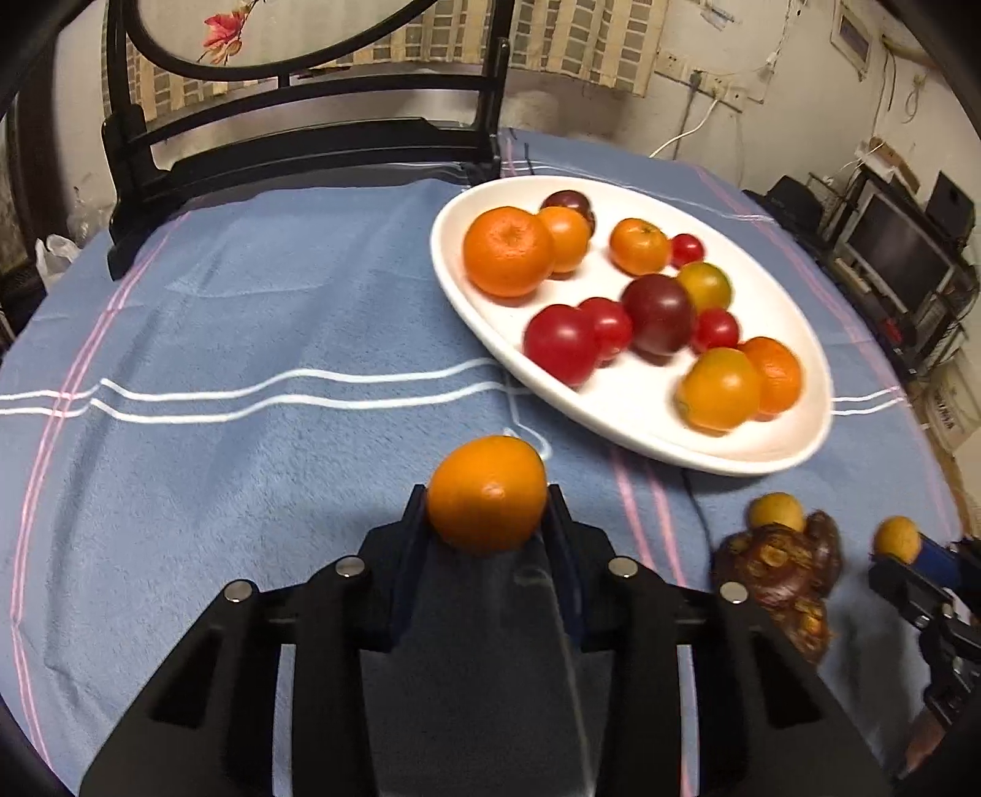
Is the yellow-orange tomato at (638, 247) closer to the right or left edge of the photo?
right

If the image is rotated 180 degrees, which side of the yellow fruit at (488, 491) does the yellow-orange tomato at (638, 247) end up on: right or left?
left

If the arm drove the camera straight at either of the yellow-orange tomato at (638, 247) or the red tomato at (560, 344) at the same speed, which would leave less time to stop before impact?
the red tomato

